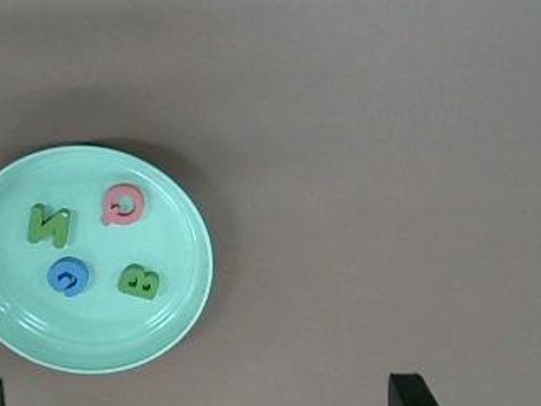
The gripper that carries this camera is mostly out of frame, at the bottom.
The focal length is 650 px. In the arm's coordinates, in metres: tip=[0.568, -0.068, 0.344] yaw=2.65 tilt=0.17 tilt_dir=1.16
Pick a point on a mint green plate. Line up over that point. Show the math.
Mint green plate: pixel (96, 331)
Going straight down, the gripper lands at: (214, 98)
Gap right in the picture ≈ -0.104 m
Gap up in the picture ≈ -0.198 m
Picture right, in the arm's axes = (cos(yaw), sin(yaw)) = (cos(2.65), sin(2.65)) = (-0.882, 0.472)
Picture up, in the arm's axes = (-sin(yaw), cos(yaw)) = (-0.472, -0.882)
Move = gap right × picture right + gap up × picture up = -0.104 × (-0.882, 0.472) + (-0.198) × (-0.472, -0.882) = (0.185, 0.126) m
Target = tip + move = (0.568, -0.068) + (0.185, 0.126) = (0.753, 0.058) m
Distance to move = √(0.185² + 0.126²) = 0.224 m
Lined up before the move (within 0.02 m)? 0.224 ≥ 0.02, so no
